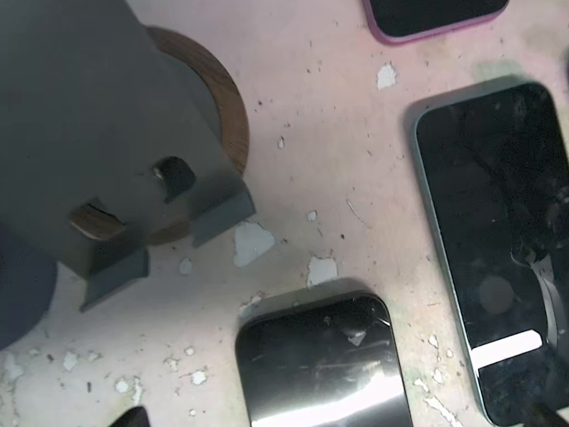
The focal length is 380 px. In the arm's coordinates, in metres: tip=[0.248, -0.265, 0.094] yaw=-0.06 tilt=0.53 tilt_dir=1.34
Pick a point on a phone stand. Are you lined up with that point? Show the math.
Phone stand: at (1, 70)
Spot straight below the gripper: (313, 333)
Offset right in the image ≈ -0.083 m
Offset up in the image ≈ 0.083 m
Image right, in the arm's axes = (cos(yaw), sin(yaw)) = (cos(-0.06), sin(-0.06)) = (0.998, -0.060)
Image up, in the arm's axes = (-sin(yaw), cos(yaw)) = (0.060, 0.998)
Move = offset right * image right + offset up * image up = -0.083 * (0.998, -0.060) + 0.083 * (0.060, 0.998) = (-0.078, 0.088) m
New position = tip + move = (0.248, -0.265) + (-0.078, 0.088) = (0.170, -0.177) m
Distance to move = sqrt((-0.078)^2 + 0.088^2) = 0.118 m
Lined up (within 0.02 m)? 0.118 >= 0.02, so no
